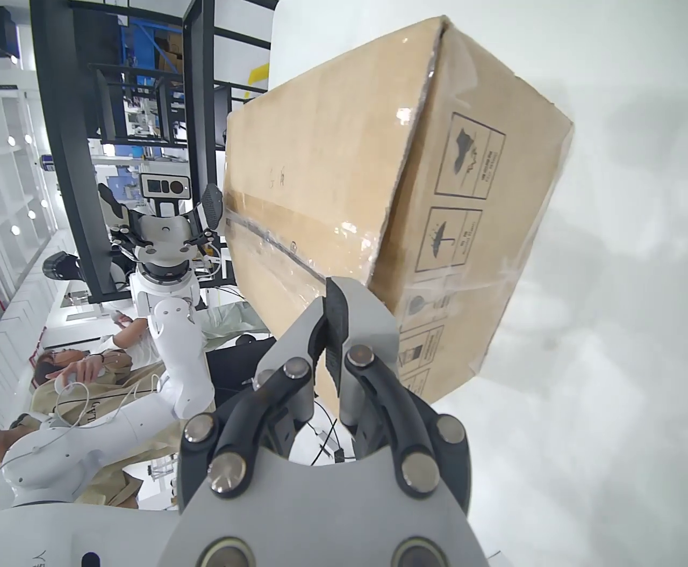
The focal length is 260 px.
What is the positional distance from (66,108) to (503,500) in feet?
3.54

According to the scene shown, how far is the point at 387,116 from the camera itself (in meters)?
0.11

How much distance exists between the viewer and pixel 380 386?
7.2cm

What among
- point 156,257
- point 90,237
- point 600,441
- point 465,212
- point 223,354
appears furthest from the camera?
point 223,354

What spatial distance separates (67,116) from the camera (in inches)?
21.75

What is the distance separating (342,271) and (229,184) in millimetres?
258

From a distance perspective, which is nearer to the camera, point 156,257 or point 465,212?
point 465,212

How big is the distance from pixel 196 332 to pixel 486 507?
19.92 inches

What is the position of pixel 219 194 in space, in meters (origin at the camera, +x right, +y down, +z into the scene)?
(-0.147, -0.106, 0.316)

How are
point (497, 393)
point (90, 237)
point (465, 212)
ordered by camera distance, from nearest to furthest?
point (465, 212) → point (497, 393) → point (90, 237)

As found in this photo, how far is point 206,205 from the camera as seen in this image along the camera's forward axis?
0.32m

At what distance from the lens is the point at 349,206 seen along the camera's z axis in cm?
13.7

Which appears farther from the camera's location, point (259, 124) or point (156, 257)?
point (156, 257)

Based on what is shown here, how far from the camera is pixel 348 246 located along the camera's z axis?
14.5 centimetres

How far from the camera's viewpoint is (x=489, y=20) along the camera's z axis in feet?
0.67

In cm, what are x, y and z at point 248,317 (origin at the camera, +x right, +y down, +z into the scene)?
(-52.1, 21.3, 150.0)

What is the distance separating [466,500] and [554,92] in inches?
10.44

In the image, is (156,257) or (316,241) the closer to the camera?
(316,241)

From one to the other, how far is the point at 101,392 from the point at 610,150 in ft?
4.19

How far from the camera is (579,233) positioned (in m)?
0.18

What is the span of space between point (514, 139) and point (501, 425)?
0.27 m

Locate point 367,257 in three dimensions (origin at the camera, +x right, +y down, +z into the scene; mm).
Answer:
(15, -12, 136)

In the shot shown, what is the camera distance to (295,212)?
0.19m
